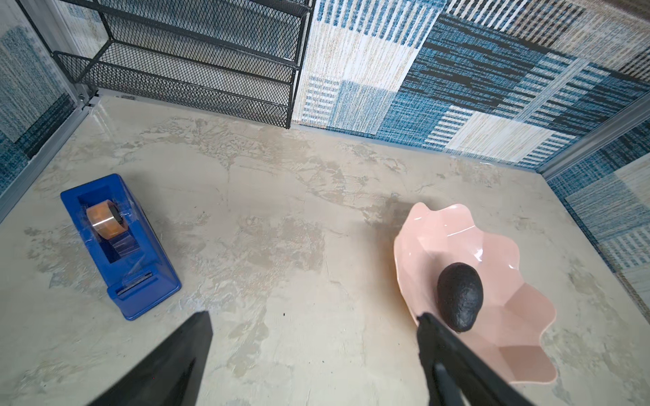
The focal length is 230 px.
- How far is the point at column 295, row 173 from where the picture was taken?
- 44.8 cm.
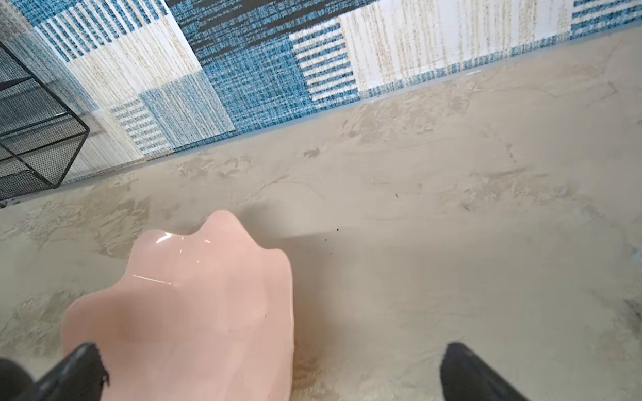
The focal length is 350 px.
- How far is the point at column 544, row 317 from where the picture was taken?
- 27.9 cm.
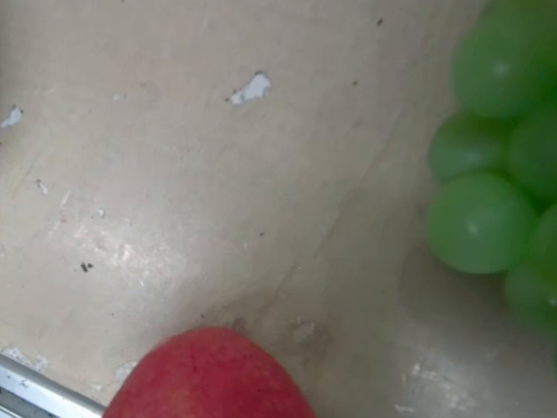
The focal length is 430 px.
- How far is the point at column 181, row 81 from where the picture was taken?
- 12.7 cm.
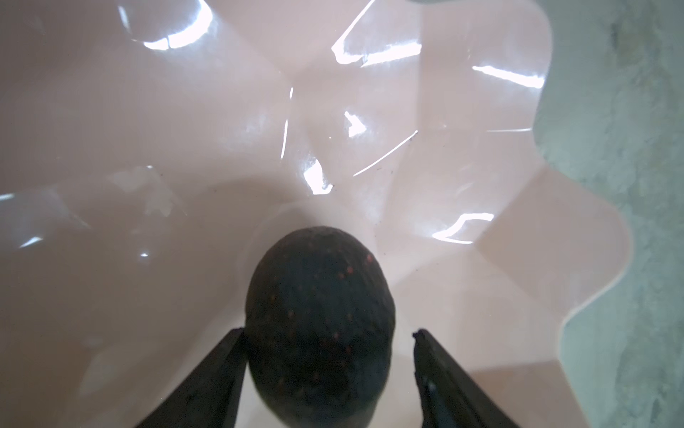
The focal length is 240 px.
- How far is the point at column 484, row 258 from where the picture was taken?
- 13.9 cm.
